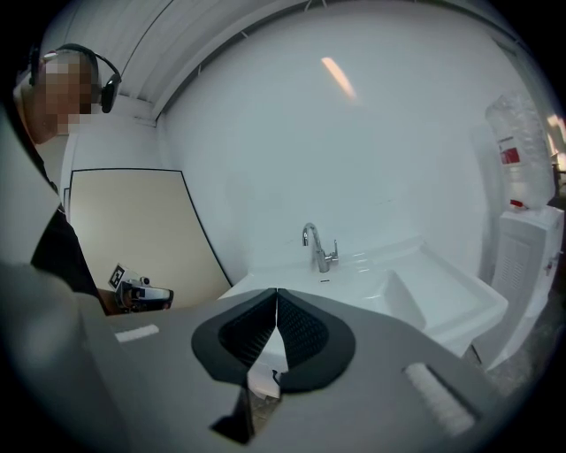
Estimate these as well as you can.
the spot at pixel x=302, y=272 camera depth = 695 millimeters
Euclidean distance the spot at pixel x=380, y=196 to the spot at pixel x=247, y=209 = 731 millimeters
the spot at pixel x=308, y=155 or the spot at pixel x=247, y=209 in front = the spot at pixel x=308, y=155
